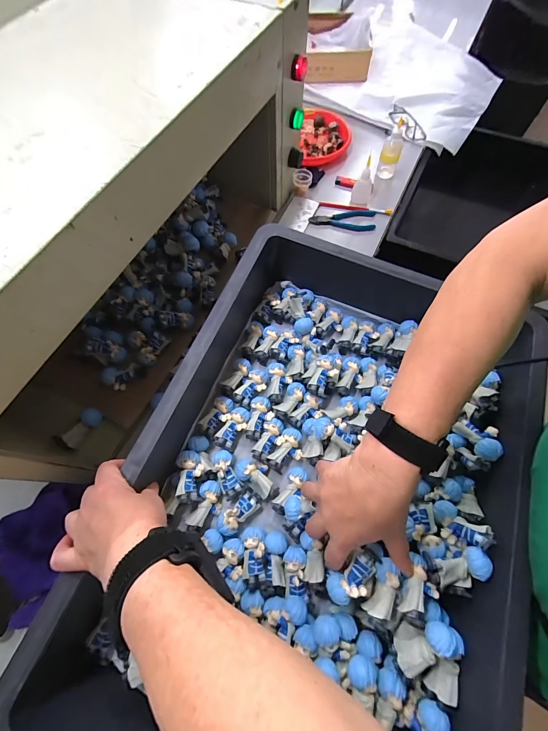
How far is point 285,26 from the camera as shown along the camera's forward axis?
1.362ft

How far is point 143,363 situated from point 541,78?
100.84 inches

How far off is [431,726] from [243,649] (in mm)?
278

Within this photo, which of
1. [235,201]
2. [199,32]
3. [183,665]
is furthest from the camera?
[235,201]

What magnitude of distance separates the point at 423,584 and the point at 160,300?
0.51 metres

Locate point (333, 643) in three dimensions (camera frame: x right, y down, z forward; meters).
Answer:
(0.058, 0.270, 0.302)

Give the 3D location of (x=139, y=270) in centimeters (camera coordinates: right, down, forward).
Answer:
(-22.5, -15.9, 51.7)

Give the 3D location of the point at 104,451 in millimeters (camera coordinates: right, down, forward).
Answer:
(-237, 120, 434)

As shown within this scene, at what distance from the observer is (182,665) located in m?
0.15

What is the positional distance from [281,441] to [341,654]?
222mm

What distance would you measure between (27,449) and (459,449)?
0.55 metres

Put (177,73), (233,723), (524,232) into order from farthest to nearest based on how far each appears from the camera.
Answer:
(177,73) → (524,232) → (233,723)

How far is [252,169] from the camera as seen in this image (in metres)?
0.54

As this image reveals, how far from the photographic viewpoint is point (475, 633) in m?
0.30

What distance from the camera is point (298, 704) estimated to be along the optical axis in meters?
0.13

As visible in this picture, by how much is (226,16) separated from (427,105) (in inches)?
24.97

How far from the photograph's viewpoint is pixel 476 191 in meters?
0.83

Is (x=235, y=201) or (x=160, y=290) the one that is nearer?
(x=160, y=290)

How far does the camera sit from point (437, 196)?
88.7 centimetres

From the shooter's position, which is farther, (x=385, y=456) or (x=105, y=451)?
(x=105, y=451)

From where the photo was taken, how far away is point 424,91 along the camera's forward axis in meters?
0.79

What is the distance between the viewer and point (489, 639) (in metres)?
0.29
